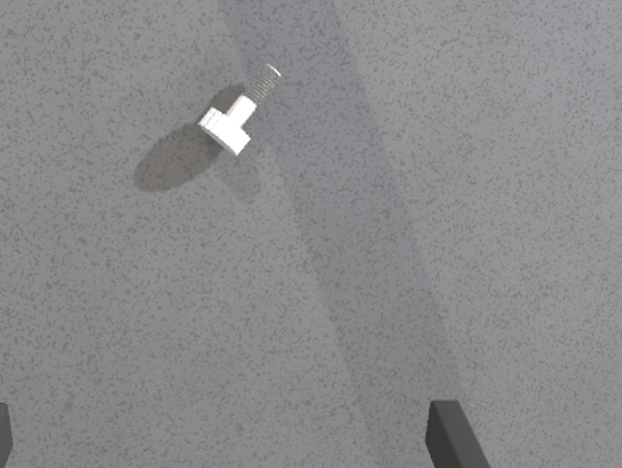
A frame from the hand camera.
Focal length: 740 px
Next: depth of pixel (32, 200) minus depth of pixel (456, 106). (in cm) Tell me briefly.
-4.7 centimetres.
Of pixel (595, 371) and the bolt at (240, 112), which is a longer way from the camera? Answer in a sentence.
I'd go with pixel (595, 371).
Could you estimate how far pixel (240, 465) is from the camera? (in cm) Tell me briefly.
Maybe 31.5 centimetres.
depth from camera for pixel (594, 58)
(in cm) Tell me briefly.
33.7 centimetres from the camera.
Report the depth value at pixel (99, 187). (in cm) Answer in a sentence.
That's 28.0 centimetres.
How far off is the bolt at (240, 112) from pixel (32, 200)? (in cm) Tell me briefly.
Just about 8.6 centimetres.
